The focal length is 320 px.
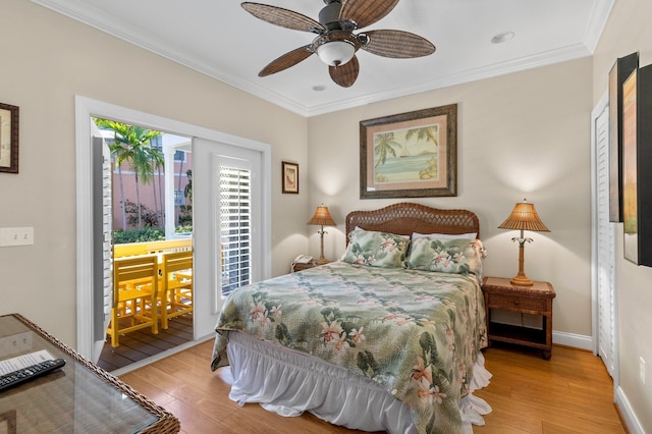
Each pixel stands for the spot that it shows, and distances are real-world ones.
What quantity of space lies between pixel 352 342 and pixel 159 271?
114 inches

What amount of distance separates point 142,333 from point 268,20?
3.47 meters

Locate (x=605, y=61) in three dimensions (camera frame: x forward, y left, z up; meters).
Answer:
(2.49, -2.18, 1.21)

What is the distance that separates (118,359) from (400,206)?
3.32 metres

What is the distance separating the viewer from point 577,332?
3049 mm

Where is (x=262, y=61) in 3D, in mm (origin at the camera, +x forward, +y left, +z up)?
(3225, 645, 1573)

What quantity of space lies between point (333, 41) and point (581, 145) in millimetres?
2593

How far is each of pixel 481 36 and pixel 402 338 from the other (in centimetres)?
265

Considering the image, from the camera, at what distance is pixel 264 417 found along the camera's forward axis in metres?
2.06

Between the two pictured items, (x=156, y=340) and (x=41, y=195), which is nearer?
(x=41, y=195)

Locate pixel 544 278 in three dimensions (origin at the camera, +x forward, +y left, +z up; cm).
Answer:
(316, -217, -61)

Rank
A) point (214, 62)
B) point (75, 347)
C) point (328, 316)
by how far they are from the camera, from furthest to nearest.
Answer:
point (214, 62) → point (75, 347) → point (328, 316)

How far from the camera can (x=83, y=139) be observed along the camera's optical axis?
7.83 feet

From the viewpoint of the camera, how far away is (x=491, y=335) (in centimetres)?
302

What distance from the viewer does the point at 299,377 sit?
84.0 inches

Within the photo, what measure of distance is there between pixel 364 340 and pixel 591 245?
8.32 ft

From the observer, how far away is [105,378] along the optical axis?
0.98 m

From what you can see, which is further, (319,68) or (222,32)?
(319,68)

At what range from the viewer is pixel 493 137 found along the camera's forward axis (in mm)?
3412

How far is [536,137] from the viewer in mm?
3193

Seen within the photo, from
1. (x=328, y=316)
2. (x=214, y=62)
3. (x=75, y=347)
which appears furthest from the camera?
(x=214, y=62)

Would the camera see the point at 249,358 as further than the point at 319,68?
No

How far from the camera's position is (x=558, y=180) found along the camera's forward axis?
122 inches
